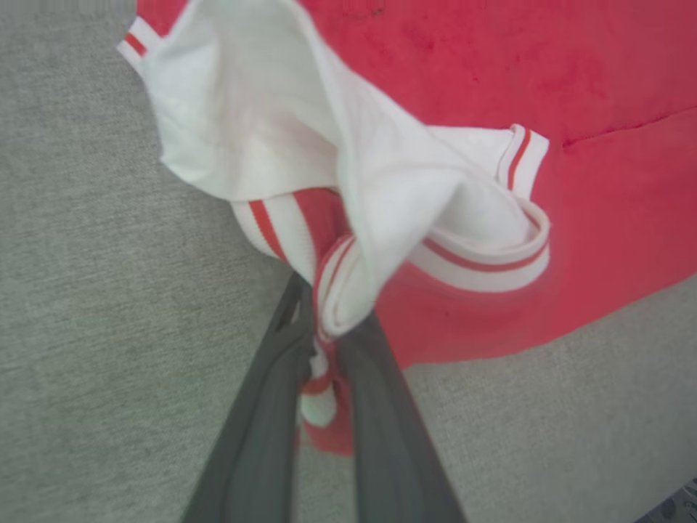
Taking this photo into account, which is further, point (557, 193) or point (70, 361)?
point (557, 193)

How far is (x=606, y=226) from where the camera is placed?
0.165 metres

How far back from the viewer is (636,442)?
0.586ft

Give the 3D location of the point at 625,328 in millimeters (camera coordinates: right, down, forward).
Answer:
(138, 33, 176)

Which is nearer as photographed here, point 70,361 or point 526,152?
point 70,361

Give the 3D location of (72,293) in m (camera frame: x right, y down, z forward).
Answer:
(-0.095, 0.011, 0.118)

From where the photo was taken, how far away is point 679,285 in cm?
18.7

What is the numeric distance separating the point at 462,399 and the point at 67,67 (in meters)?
0.207

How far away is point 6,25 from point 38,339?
12.4 cm

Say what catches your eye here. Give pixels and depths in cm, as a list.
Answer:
- red jersey T-shirt (640,108): 18.6 cm

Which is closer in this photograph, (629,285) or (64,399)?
(64,399)

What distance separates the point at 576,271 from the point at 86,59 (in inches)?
8.84

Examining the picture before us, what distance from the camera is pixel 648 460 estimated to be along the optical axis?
0.182m

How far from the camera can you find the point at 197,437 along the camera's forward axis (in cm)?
12.3

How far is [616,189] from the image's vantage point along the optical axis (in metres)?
0.168

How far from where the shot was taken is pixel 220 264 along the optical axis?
0.131 metres

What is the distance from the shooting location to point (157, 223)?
127 millimetres

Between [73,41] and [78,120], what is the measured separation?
0.036m
